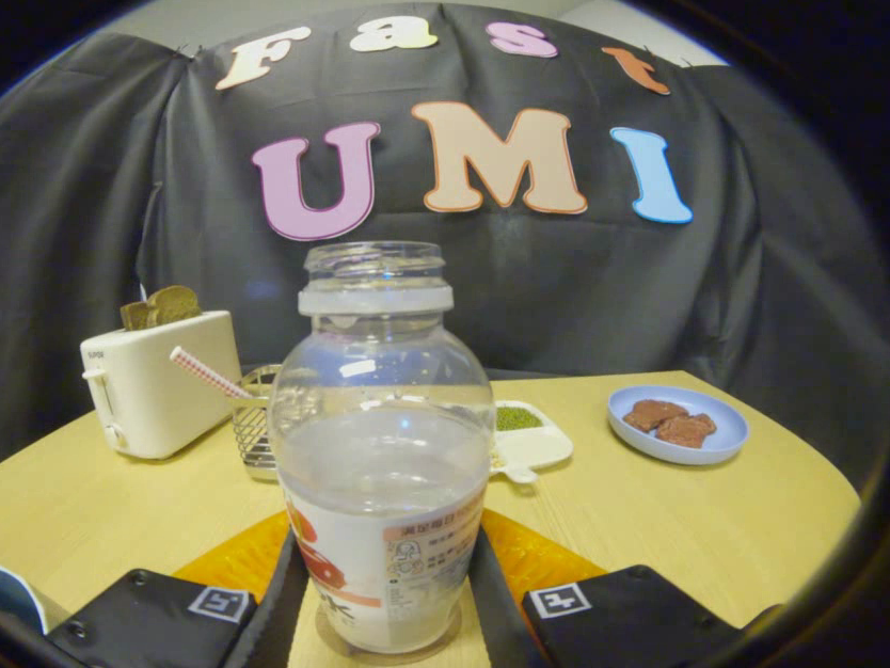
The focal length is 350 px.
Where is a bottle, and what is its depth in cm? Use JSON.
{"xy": [383, 404], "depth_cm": 8.3}
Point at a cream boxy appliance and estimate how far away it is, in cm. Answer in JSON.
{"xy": [160, 407], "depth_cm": 31.9}
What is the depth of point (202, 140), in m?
0.594
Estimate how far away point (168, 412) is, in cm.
32.8
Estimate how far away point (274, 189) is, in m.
0.630
